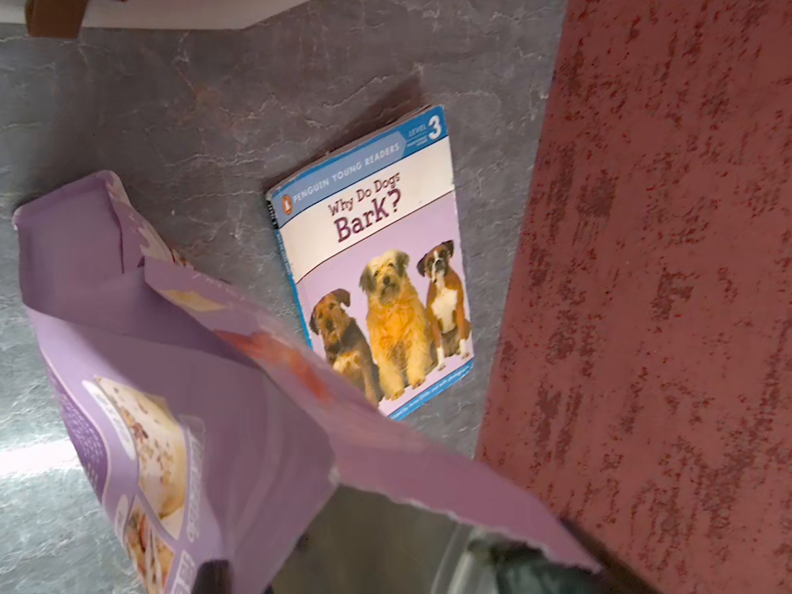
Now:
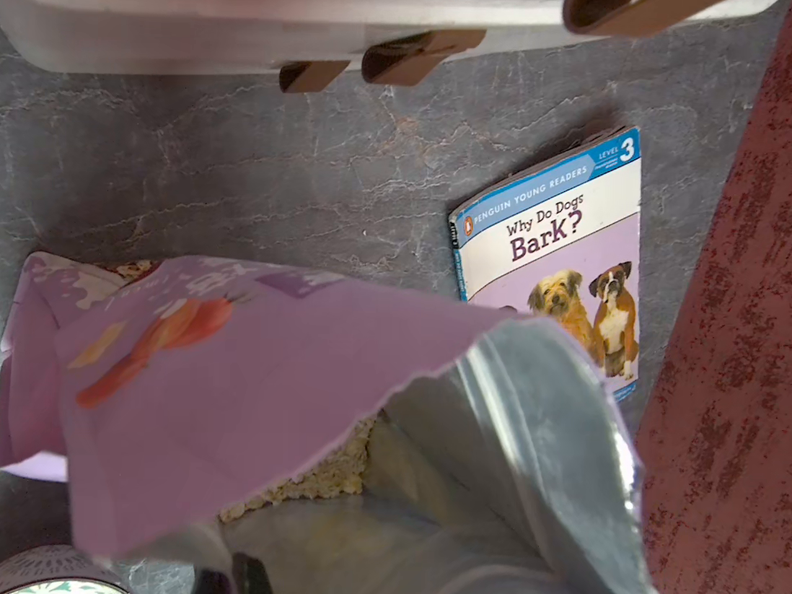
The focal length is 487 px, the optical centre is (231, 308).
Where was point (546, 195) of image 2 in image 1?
[363, 173]
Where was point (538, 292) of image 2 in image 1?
[368, 274]
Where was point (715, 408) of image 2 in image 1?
[548, 381]
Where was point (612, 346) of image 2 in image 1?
[446, 326]
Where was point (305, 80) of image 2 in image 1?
[41, 16]
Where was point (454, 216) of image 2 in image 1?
[270, 194]
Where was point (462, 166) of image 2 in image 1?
[275, 142]
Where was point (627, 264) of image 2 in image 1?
[449, 243]
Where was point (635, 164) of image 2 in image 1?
[444, 143]
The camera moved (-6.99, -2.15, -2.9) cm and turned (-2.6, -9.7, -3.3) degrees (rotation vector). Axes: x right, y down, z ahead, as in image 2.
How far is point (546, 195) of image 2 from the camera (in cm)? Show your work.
Match in image 1: (363, 173)
Lens distortion: small, but non-square pixels can throw off triangulation
Depth ≈ 34.7 cm
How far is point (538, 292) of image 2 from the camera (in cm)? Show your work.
Match in image 1: (368, 274)
Lens distortion: small
Corrected for the turn = (368, 274) rotated by (2.6, 9.7, 3.3) degrees = (466, 260)
Parallax in x = 466 - 538 = -72 px
Pixels from centre = 466 - 231 = 235 px
Depth = (focal length · move right - pixels from centre · move ahead) / parallax = (487 · (-6.99) - 235 · (-2.9)) / (-72) = (-3404.13 - (-681.5)) / (-72) = -2722.63 / (-72) = 37.8 cm
